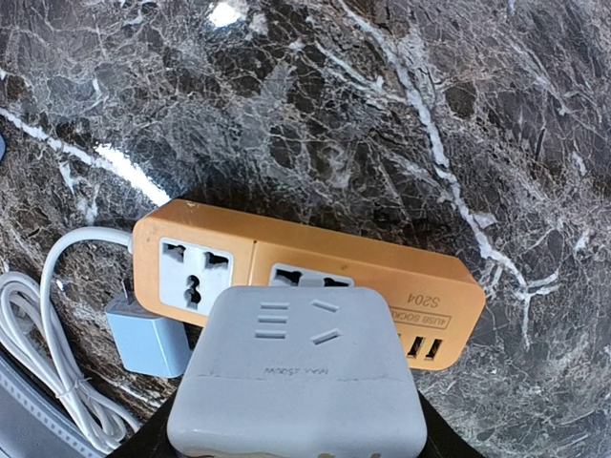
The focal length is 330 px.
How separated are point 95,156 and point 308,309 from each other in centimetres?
14.3

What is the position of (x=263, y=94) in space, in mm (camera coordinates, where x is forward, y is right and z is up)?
(137, -15, 60)

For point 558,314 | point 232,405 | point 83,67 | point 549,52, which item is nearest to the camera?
point 232,405

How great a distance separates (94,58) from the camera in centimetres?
13.5

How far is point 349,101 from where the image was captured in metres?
0.134

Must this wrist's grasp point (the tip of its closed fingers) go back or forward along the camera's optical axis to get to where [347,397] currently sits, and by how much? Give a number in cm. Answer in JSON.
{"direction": "back", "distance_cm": 2.9}

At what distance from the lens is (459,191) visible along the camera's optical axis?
142 millimetres

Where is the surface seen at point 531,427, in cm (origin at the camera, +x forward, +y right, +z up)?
(19.5, 20.2, -17.0)

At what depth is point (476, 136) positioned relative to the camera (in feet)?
0.434

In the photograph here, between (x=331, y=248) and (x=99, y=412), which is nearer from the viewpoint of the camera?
(x=331, y=248)

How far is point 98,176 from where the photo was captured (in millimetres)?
157

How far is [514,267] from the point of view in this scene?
0.151 metres

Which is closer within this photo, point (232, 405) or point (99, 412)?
point (232, 405)

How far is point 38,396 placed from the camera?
24.2 centimetres

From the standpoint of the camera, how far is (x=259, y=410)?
0.199 ft

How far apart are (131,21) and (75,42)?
0.039m

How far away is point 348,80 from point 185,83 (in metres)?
0.075

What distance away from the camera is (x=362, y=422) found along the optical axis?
5.8 centimetres

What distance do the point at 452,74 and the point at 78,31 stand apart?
19.5 cm

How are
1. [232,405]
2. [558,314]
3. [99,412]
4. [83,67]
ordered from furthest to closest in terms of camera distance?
[99,412], [558,314], [83,67], [232,405]

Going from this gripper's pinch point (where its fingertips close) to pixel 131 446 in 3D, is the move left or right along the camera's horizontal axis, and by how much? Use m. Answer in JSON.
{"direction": "left", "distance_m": 0.041}

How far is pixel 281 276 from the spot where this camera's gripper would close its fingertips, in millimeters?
52

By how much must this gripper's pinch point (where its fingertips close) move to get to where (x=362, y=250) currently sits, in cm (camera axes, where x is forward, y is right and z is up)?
(4.0, 2.7, 4.3)

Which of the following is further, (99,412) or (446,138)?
(99,412)

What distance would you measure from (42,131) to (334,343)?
7.84 inches

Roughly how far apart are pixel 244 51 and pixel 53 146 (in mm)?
127

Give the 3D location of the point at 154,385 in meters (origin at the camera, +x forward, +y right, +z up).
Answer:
(0.205, -0.104, -0.114)
